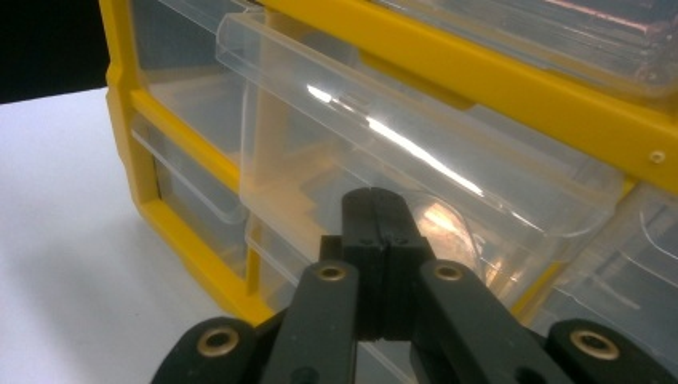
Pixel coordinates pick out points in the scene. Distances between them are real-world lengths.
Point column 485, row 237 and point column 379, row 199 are 4 cm apart.
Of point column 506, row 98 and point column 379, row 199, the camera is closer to point column 506, row 98.
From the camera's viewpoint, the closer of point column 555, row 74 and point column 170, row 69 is point column 555, row 74.
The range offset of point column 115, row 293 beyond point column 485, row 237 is 15 cm.
